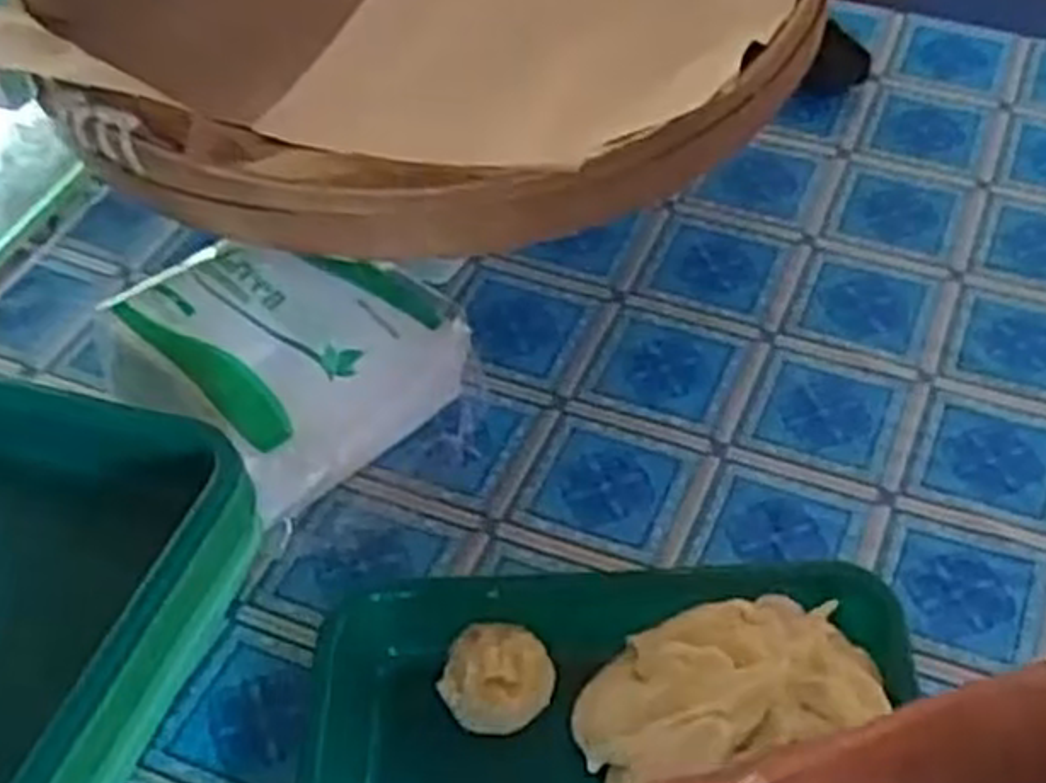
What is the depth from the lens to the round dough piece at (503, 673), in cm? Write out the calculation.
Edges: (437, 680), (556, 680)
Real size across the view ≈ 5.7 cm
Size in the image = 556 - 437 = 119 px
Focal length ≈ 1170 px
Distance from the camera = focal length * real size / size in the image = 1170 * 5.7 / 119 = 56.0 cm
